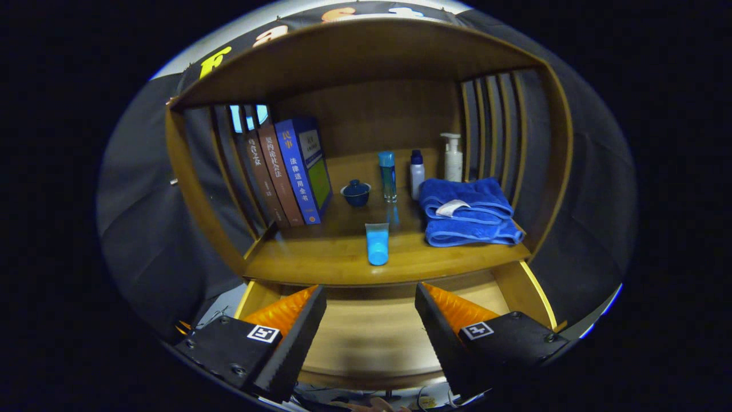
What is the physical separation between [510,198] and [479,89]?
11.77 inches

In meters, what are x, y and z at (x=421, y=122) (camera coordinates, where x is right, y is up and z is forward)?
(0.138, 0.283, 0.437)

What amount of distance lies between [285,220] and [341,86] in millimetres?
431

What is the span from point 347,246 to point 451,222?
0.611ft

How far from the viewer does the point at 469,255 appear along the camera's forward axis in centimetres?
26.3

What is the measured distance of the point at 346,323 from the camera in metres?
0.296

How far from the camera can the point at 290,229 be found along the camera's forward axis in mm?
409

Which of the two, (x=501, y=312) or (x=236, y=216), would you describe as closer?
(x=501, y=312)

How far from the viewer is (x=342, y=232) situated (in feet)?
1.230

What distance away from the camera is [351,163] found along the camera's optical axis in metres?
0.513

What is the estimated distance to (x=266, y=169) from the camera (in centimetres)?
34.0

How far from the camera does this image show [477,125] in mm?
383

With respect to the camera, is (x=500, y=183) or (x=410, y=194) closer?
(x=500, y=183)

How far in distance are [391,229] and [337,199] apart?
222 mm

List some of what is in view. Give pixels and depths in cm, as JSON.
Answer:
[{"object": "wooden countertop", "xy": [320, 257], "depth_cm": 31.1}, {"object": "pull-out wooden drawer", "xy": [372, 335], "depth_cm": 27.0}, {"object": "small blue squeeze tube", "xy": [377, 243], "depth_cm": 29.8}]

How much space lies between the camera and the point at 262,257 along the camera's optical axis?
31.8 centimetres

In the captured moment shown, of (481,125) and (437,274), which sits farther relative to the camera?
(481,125)

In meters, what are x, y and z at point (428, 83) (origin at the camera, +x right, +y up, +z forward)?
(0.155, 0.402, 0.370)
